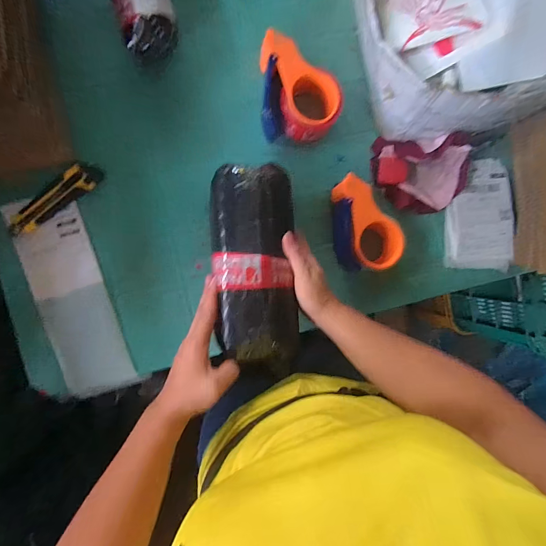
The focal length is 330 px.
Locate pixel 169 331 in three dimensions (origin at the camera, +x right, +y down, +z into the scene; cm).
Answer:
(-16.6, 9.3, 52.5)

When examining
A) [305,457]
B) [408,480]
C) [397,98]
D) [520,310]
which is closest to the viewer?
[408,480]

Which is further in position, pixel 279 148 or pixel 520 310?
pixel 520 310

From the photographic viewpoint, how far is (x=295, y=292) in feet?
1.357

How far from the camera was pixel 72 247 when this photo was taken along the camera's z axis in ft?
1.660

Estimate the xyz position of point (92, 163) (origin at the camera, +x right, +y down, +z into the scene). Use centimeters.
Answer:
(-27.8, -16.9, 50.4)

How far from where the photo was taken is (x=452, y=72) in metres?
0.426

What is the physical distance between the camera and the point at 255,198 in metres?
0.408

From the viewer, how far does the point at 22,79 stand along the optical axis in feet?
1.329

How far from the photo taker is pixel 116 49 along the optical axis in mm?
512

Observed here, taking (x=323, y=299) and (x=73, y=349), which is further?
(x=73, y=349)

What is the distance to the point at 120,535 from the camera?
296 millimetres

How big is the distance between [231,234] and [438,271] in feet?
1.289

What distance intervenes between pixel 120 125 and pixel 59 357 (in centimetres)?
37.3

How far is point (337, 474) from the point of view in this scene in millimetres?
210

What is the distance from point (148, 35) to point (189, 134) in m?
0.137

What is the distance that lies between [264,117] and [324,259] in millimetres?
255

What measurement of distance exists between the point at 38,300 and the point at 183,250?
22.6cm

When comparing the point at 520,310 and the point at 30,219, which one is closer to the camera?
the point at 30,219

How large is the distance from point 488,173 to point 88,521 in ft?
2.407

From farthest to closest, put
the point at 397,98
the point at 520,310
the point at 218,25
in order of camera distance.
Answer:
the point at 520,310, the point at 218,25, the point at 397,98

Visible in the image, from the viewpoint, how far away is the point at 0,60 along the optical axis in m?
0.370

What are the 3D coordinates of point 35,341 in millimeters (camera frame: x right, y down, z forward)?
(-372, 108, 511)
